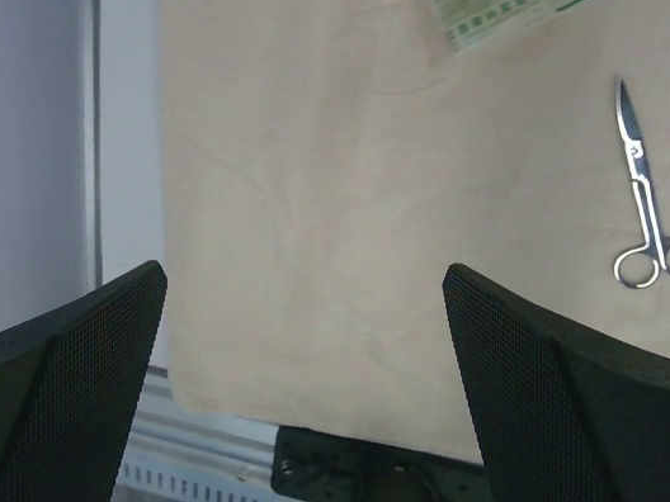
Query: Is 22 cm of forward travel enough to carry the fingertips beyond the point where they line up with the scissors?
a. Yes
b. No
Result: a
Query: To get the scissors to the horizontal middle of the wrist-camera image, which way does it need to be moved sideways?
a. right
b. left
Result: b
